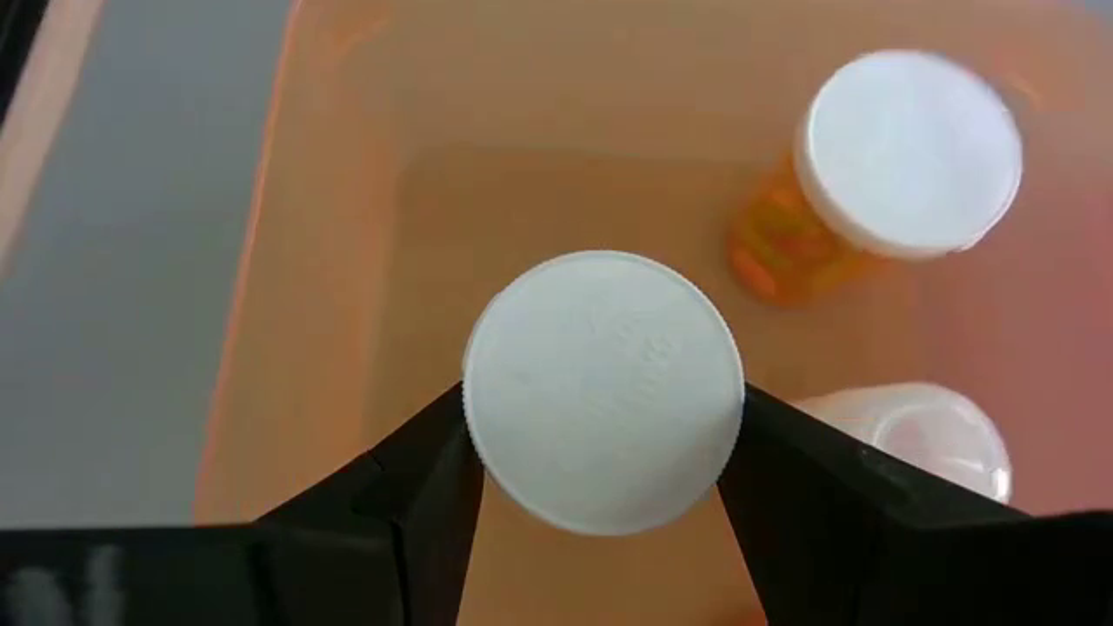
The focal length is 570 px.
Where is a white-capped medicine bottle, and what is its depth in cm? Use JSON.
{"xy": [606, 386], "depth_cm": 9.3}
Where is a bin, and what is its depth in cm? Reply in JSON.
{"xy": [574, 200], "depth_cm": 18.0}
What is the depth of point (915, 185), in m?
0.114
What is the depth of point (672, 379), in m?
0.093
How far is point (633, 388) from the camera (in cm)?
9.3
